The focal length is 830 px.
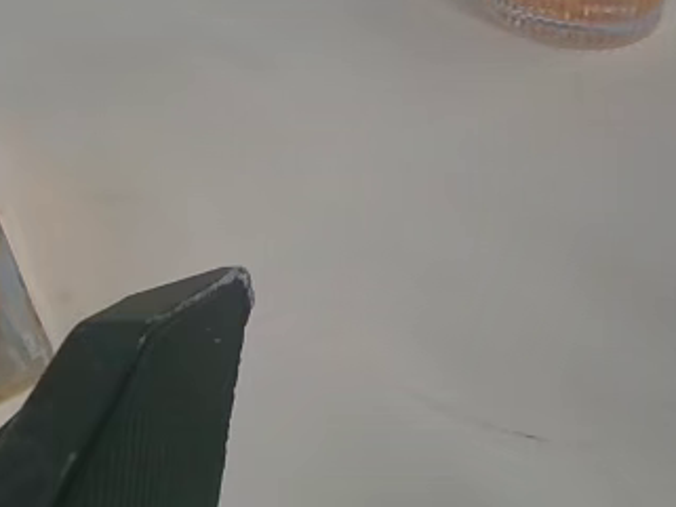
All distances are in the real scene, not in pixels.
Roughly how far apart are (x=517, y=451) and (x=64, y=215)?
0.437ft

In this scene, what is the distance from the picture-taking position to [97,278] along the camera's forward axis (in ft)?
0.70

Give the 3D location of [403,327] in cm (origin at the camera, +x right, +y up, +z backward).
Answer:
(1.6, -1.7, -19.7)

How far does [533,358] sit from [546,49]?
0.457 ft

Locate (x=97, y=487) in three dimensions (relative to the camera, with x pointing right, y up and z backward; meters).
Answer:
(-0.018, -0.017, -0.066)

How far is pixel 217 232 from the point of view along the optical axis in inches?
8.80

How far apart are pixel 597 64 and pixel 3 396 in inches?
8.12

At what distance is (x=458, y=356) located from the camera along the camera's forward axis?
0.623 feet

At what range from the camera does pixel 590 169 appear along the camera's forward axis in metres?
0.24

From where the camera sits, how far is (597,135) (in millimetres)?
249

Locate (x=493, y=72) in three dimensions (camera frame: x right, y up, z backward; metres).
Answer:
(0.052, 0.061, -0.275)

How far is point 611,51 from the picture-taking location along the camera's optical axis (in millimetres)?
283

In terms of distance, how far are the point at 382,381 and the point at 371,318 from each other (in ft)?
0.06

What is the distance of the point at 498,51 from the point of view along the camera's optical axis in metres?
0.28

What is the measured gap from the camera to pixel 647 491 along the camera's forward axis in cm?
16.2

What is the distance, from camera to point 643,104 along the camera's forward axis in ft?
0.85

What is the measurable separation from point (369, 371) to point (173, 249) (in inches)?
2.50

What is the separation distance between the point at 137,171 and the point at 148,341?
174 millimetres
